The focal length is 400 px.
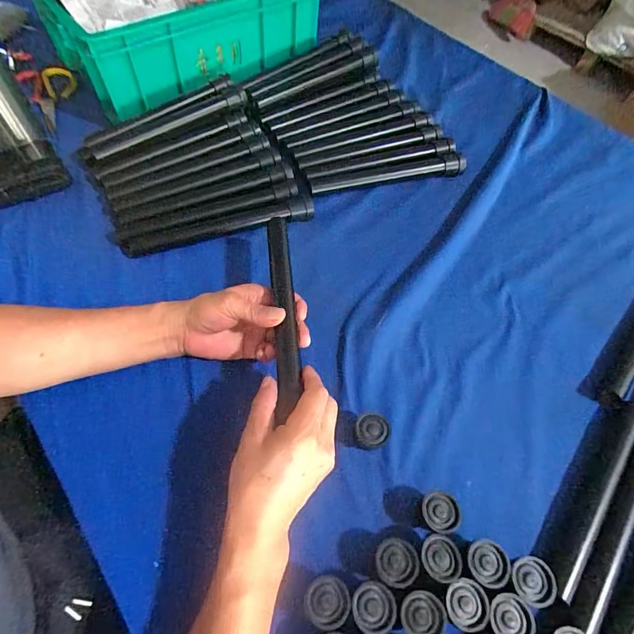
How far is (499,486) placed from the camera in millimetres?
393

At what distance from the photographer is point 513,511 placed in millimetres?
381

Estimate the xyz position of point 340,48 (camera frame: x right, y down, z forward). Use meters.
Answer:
(0.042, -0.469, 0.692)

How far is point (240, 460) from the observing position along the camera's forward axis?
0.32 meters

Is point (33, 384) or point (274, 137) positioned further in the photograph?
point (274, 137)

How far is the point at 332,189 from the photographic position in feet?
1.93

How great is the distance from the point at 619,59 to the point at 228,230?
7.725ft

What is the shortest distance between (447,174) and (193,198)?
381mm

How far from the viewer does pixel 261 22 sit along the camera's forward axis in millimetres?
617

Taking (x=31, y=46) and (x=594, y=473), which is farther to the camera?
(x=31, y=46)

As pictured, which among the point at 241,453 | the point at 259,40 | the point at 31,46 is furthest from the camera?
the point at 31,46

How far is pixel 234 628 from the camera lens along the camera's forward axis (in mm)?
276

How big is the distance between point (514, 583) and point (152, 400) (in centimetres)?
38.5

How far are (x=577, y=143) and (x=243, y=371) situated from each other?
0.69 m

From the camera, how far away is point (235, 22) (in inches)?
23.70

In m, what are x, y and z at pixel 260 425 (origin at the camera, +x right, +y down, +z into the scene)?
(-0.047, 0.090, 0.331)

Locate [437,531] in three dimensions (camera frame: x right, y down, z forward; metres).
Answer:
(0.106, 0.189, 0.348)

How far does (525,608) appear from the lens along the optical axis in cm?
32.2

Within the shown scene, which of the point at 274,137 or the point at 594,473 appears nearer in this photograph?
the point at 594,473

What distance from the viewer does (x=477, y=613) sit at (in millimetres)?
319

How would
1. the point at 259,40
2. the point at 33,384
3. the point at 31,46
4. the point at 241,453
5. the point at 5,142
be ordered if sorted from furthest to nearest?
the point at 31,46 → the point at 259,40 → the point at 5,142 → the point at 33,384 → the point at 241,453

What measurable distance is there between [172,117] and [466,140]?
0.46 m

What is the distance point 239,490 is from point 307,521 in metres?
0.11
